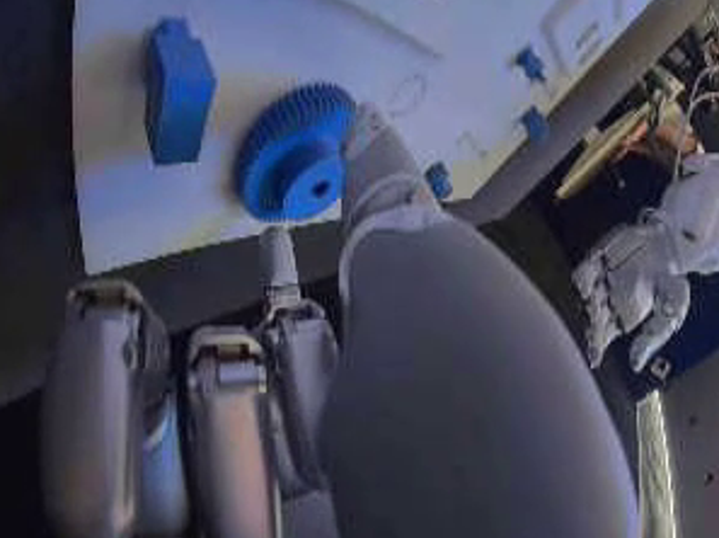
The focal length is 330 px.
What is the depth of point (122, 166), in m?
0.088
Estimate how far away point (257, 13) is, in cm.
8.0
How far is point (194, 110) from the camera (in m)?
0.067
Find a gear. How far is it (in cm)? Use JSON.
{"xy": [296, 149], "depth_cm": 12.1}
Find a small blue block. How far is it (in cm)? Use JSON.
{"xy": [177, 90], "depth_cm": 6.1}
